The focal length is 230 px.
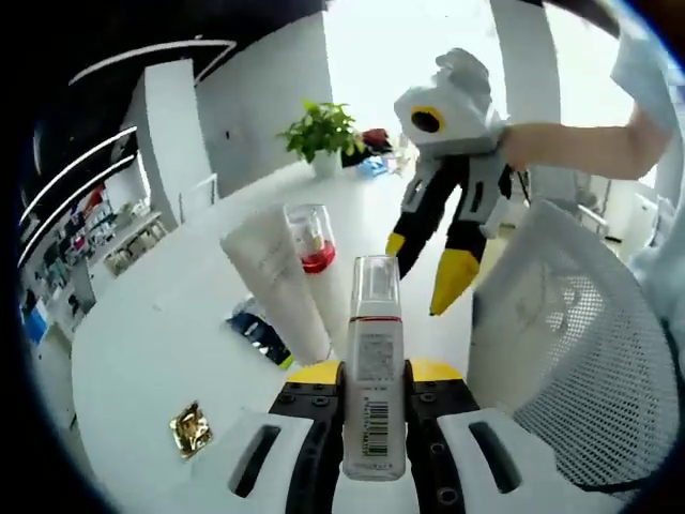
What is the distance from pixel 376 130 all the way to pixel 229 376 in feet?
4.922

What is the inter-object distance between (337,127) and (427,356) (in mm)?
929

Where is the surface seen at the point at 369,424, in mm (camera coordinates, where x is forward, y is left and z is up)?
(79, -2, -68)

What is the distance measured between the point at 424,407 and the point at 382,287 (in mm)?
68

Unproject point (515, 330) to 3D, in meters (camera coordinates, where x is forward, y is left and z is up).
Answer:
(0.211, -0.172, -0.076)

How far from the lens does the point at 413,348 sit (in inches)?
9.75

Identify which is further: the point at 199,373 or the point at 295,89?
the point at 295,89

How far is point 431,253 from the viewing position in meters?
0.395

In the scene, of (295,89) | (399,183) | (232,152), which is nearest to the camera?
(399,183)

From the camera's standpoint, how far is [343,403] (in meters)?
0.085

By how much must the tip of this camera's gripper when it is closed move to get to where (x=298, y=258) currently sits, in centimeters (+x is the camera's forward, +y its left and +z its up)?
(4.2, 4.8, 5.4)

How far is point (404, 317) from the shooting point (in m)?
0.287

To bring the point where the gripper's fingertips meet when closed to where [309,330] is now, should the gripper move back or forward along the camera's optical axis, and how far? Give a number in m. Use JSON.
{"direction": "forward", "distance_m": 0.053}

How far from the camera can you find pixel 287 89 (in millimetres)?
1836

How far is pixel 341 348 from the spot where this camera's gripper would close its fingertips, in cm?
13.4

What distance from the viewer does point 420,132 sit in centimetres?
15.5

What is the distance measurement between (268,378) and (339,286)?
146mm

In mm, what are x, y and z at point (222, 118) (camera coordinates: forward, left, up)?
(2065, 1872, 1900)

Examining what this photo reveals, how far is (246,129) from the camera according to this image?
2.155 m

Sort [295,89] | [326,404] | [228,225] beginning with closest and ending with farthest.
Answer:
1. [326,404]
2. [228,225]
3. [295,89]

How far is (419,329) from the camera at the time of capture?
26.9cm

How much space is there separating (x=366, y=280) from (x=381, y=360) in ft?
0.150

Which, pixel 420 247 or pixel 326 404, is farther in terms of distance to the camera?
pixel 420 247

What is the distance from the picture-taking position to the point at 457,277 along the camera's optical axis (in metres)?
0.140

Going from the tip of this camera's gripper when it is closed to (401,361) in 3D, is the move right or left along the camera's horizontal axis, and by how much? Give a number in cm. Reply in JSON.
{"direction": "right", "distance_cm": 2.0}

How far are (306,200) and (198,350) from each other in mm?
576

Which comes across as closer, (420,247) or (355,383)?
(355,383)
